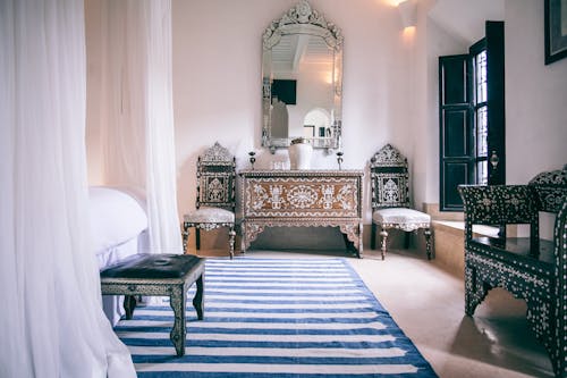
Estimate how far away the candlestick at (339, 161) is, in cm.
474.2
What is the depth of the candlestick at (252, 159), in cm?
468.0
